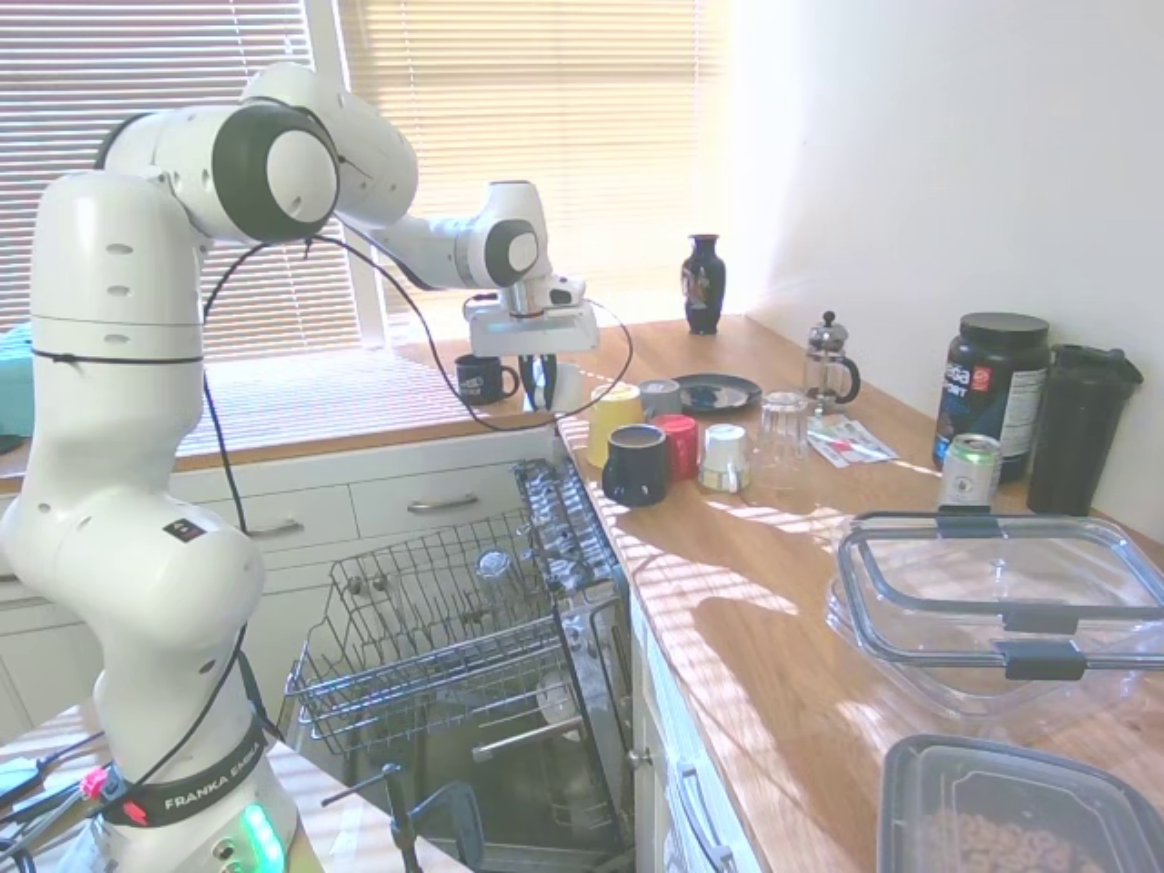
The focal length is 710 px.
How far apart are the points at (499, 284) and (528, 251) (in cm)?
6.2
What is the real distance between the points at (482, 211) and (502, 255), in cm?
7.5
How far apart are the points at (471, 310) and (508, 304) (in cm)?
8.2
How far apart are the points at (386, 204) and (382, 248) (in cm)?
18.2
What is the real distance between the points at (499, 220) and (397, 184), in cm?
21.5
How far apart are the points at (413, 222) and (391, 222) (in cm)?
18.4
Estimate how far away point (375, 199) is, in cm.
71.3
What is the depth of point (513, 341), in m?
1.084
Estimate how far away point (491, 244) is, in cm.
90.1
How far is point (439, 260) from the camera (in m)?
0.935
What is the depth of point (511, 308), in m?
1.033
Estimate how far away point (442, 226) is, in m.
0.939
